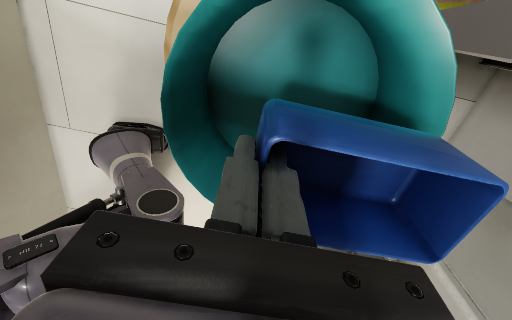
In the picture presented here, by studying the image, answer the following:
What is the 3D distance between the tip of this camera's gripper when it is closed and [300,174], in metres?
0.051

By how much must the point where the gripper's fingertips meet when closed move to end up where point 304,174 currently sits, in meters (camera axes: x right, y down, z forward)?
(0.037, 0.013, 0.035)

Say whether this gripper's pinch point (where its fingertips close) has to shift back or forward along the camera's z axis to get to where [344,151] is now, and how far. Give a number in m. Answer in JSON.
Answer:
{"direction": "back", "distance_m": 0.041}

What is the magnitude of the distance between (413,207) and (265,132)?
0.452 feet

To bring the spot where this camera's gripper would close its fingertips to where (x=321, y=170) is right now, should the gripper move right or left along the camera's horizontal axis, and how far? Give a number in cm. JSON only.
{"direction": "right", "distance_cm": 5.0}

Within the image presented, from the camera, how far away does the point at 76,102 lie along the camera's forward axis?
0.794 metres

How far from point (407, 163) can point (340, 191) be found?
8.4 cm

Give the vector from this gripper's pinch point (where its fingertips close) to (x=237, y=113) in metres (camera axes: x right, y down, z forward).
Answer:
(-0.025, -0.058, 0.156)

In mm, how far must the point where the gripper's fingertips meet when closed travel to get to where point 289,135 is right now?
46

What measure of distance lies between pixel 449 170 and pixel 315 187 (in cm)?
9.1

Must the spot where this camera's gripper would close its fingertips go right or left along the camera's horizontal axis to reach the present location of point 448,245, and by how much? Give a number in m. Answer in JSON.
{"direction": "right", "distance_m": 0.118}

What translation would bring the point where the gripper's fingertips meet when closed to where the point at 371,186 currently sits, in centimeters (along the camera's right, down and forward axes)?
(9.2, 2.3, 4.1)

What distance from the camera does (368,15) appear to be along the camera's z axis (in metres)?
0.231

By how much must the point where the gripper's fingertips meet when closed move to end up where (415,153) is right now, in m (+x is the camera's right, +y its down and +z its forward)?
(0.084, -0.002, -0.026)

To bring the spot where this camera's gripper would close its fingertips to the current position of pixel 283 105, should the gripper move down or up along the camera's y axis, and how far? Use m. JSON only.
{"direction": "up", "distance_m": 0.032}

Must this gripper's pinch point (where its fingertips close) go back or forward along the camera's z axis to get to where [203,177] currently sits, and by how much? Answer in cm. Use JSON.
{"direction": "forward", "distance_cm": 11.0}

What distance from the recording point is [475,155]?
0.737 m

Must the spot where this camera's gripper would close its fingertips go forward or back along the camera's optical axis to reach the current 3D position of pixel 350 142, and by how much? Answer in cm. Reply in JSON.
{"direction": "back", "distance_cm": 3.4}

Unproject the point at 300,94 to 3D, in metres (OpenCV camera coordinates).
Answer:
(0.055, -0.080, 0.296)

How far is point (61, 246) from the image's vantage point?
39.2 cm
